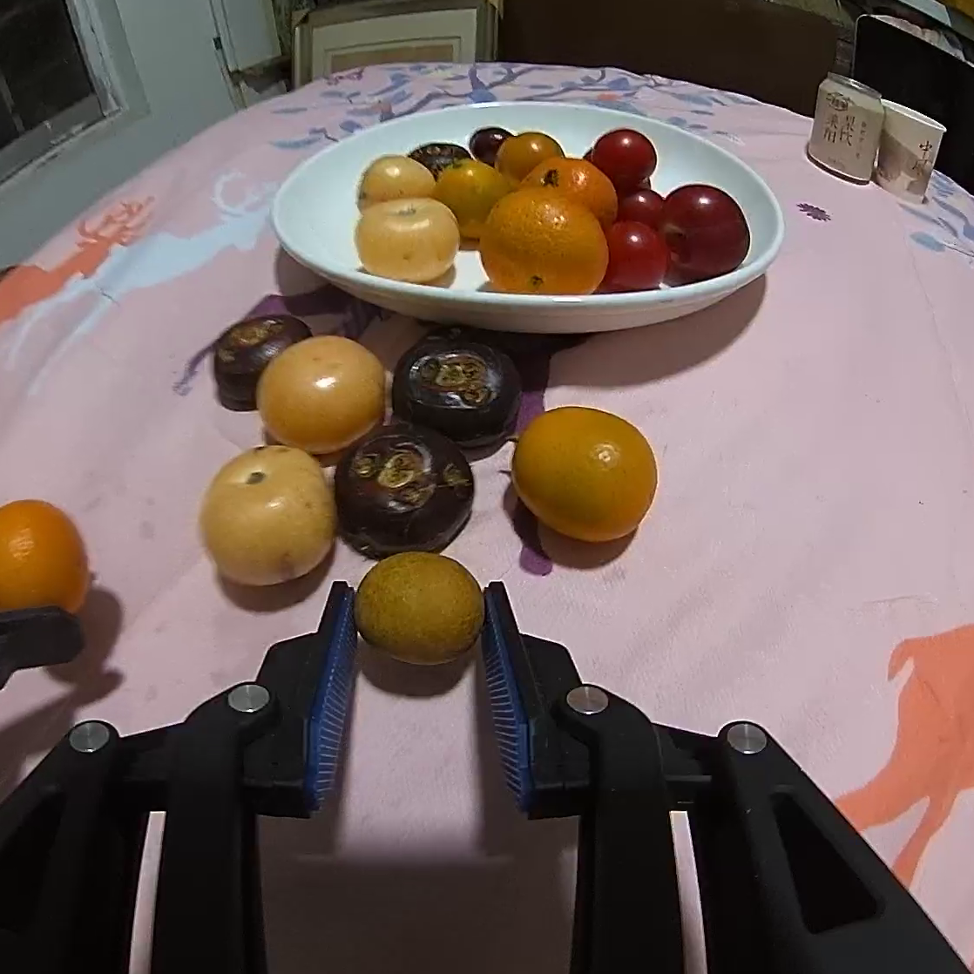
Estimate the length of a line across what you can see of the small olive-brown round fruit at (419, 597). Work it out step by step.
Real span ~ 2.6 cm
Endpoints: (419, 551), (419, 665)
Apparent span = 665 - 551 = 114 px
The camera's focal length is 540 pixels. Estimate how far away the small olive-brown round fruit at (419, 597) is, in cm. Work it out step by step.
Depth = focal length * real span / apparent span = 540 * 2.6 / 114 = 12.3 cm
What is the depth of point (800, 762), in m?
0.10
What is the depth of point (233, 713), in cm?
7.4
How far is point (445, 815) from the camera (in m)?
0.11
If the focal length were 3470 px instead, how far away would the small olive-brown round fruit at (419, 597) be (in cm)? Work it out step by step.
Depth = focal length * real span / apparent span = 3470 * 2.6 / 114 = 79.1 cm
